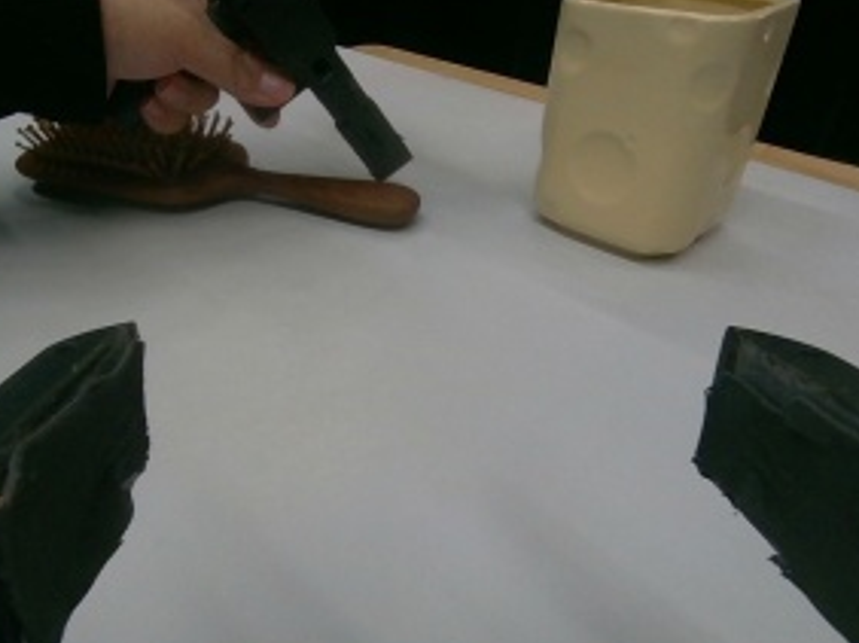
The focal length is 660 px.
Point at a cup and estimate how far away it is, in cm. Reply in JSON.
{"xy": [668, 44], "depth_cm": 26.1}
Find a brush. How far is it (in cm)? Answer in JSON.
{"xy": [178, 172], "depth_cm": 36.2}
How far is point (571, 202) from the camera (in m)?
0.323
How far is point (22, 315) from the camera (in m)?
0.288
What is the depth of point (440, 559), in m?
0.187
